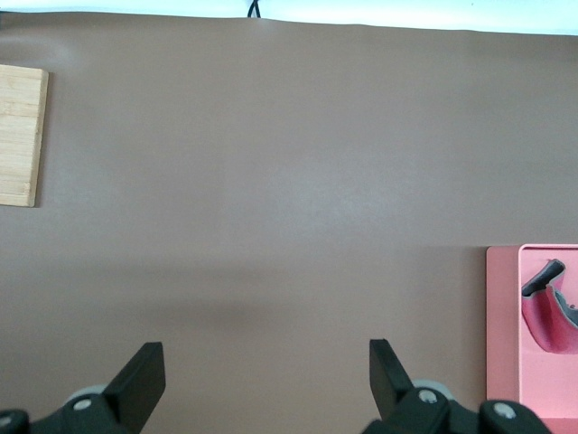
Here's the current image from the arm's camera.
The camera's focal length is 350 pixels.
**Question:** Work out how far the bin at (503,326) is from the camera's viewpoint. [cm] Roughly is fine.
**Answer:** Its depth is about 56 centimetres.

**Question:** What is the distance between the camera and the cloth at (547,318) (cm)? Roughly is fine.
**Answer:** It's about 59 centimetres away.

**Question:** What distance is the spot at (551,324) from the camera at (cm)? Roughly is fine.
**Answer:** I'd say 59 centimetres.

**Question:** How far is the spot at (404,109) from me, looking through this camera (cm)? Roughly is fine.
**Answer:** Looks like 63 centimetres.

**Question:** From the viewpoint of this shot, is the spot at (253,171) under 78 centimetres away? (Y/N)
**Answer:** Y

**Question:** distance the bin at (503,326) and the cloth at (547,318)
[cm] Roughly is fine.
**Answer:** Best guess: 10 centimetres.

